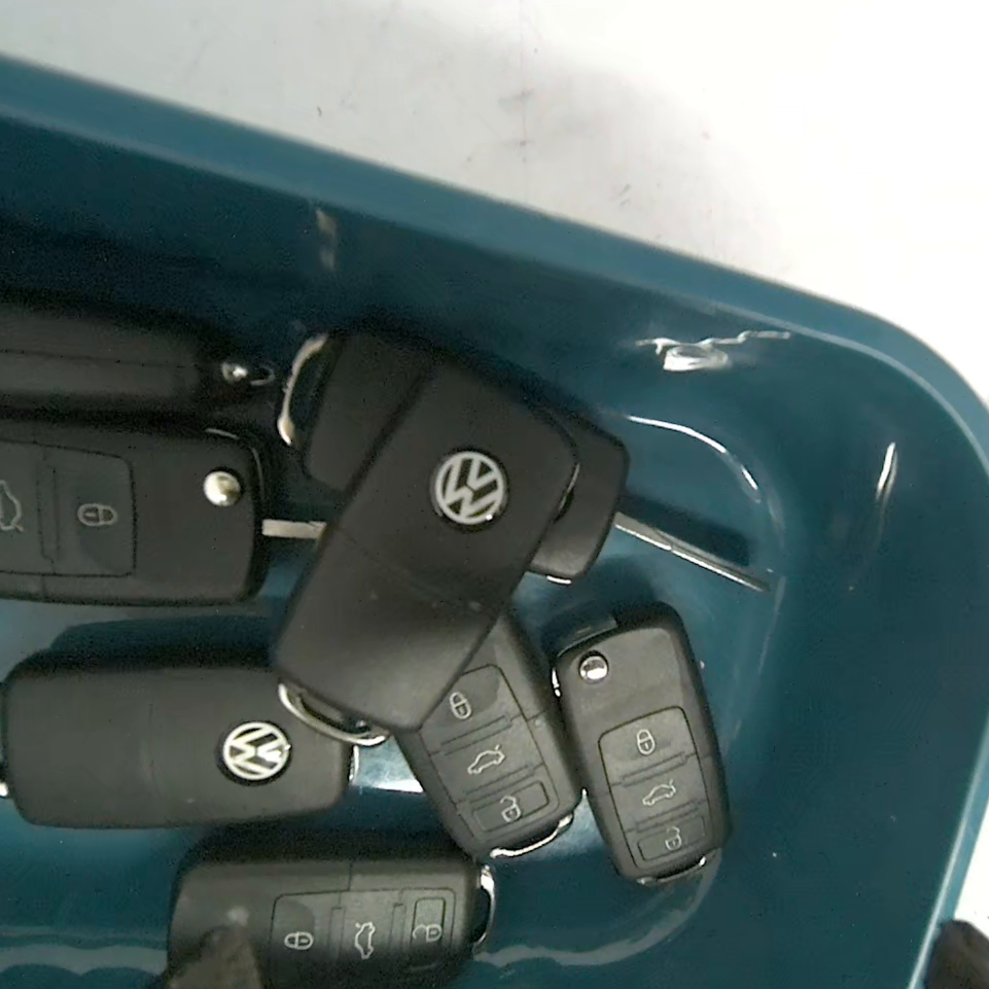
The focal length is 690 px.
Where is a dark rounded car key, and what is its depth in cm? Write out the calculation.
Location: (107, 745)
Endpoints: (159, 827), (167, 665)
Span in pixels = sqrt((167 - 159)^2 + (827 - 665)^2) = 162 px
True span ≈ 3.1 cm
Depth = focal length * true span / span in pixels = 690 * 3.1 / 162 = 13.2 cm
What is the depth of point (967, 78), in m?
0.16
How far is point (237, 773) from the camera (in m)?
0.13
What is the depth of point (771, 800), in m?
0.17
